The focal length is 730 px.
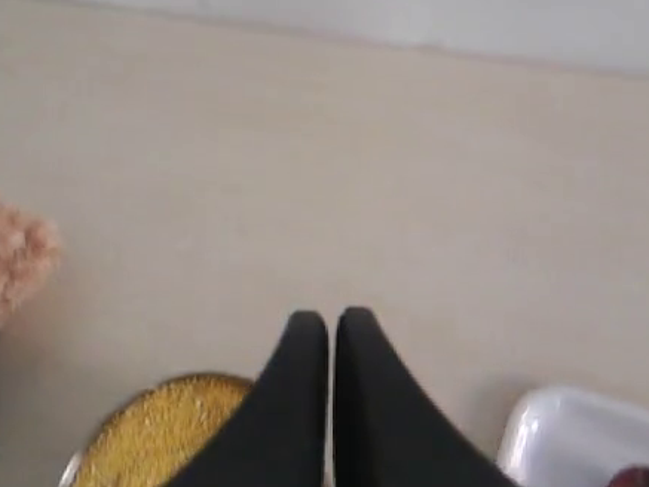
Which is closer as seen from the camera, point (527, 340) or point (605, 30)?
point (527, 340)

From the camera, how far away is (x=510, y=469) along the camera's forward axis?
1.407 ft

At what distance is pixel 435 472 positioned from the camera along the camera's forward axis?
76mm

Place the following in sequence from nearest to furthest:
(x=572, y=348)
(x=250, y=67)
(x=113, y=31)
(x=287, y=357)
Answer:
(x=287, y=357) → (x=572, y=348) → (x=250, y=67) → (x=113, y=31)

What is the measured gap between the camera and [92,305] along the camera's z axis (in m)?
0.540

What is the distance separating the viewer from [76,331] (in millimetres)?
531

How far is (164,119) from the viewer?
0.621 m

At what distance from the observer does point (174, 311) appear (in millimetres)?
524

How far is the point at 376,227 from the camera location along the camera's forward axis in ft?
1.728

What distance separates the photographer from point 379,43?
2.018 feet

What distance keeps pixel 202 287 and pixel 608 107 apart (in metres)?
0.326

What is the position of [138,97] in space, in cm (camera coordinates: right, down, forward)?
(-16.4, -12.9, 64.0)

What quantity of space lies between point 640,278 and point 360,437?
433mm

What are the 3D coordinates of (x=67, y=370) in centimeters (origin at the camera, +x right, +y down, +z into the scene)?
(-17.5, 8.5, 51.7)

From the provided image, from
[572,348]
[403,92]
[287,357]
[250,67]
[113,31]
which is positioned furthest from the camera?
[113,31]

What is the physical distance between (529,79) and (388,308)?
21.9 centimetres

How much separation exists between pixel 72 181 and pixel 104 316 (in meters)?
0.136

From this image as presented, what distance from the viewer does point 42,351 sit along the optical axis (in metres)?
0.528

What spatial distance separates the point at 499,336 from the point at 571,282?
0.195 feet

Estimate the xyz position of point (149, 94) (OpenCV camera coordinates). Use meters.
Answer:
(-0.155, -0.132, 0.640)

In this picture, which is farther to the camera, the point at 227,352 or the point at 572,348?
the point at 227,352

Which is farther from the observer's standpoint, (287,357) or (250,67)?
(250,67)

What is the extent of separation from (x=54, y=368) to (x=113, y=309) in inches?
2.12
